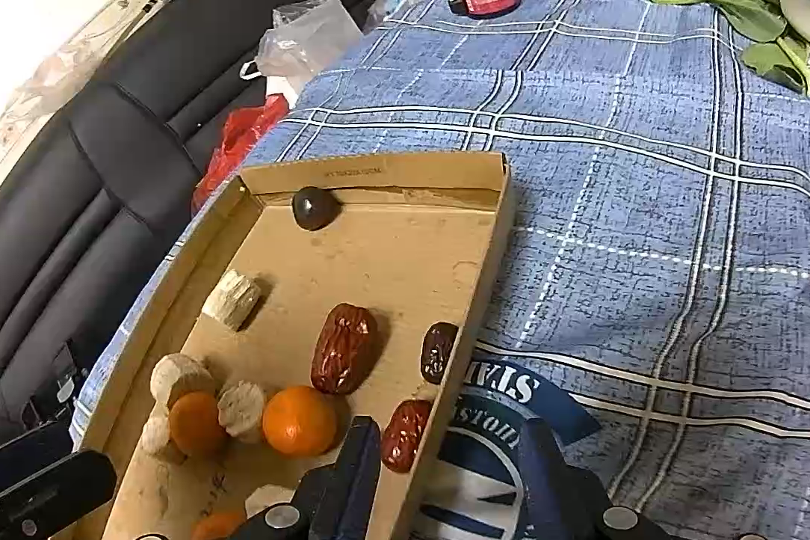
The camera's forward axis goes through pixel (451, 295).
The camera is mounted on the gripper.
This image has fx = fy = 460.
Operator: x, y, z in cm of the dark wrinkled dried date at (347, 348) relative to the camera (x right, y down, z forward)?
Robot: (-4.5, 1.8, 20.5)
